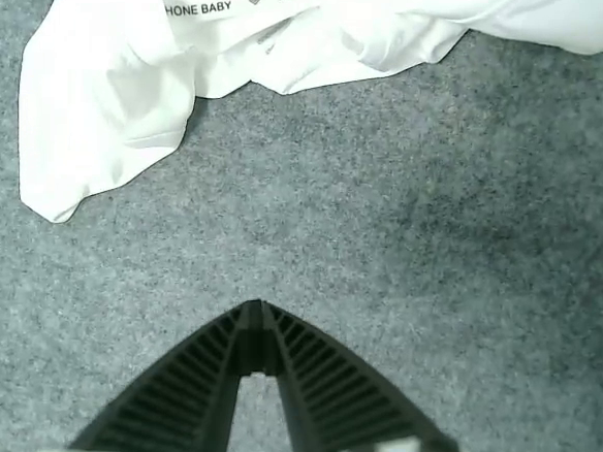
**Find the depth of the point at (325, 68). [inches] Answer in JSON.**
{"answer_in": 8.7}

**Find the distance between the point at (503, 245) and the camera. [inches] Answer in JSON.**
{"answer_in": 8.5}

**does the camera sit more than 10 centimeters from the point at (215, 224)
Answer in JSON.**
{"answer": true}

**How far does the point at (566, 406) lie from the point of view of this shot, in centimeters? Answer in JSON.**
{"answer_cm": 21.3}

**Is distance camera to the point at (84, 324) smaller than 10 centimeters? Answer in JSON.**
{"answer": false}

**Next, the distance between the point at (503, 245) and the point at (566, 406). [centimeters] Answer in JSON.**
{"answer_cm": 7.8}

